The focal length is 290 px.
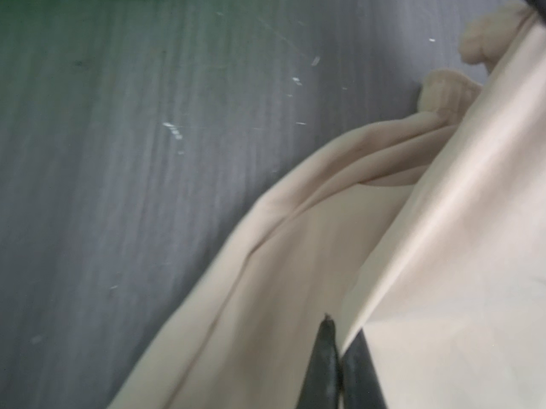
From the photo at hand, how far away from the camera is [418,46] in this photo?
16.1cm

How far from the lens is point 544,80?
0.223ft

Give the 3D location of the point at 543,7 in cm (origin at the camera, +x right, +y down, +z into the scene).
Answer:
(7.8, -5.3, 6.3)

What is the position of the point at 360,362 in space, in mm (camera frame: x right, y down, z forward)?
(23, 37, 73)

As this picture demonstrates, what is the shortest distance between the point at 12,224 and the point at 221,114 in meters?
0.103

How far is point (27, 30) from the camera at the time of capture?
18.0 cm

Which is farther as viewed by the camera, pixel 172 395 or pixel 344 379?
pixel 172 395

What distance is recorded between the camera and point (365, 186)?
0.434 ft

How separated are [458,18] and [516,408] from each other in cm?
20.4

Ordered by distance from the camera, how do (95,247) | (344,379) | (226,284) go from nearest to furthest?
(344,379)
(226,284)
(95,247)

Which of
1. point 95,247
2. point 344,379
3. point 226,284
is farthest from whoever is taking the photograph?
point 95,247

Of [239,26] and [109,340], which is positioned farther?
[239,26]

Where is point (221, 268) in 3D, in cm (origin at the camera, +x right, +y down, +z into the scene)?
(-2.0, 2.5, 13.5)

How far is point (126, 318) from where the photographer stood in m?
0.151

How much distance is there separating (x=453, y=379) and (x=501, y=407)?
0.067 feet

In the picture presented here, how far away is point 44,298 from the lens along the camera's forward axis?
155mm

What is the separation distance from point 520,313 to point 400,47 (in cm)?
15.1

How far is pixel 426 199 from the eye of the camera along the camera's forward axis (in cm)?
7.7

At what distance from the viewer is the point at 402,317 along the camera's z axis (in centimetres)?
9.2

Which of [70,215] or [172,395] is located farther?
[70,215]

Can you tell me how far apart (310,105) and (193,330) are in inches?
4.65

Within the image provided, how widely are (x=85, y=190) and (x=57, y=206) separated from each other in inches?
0.50

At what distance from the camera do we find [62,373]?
0.149 m
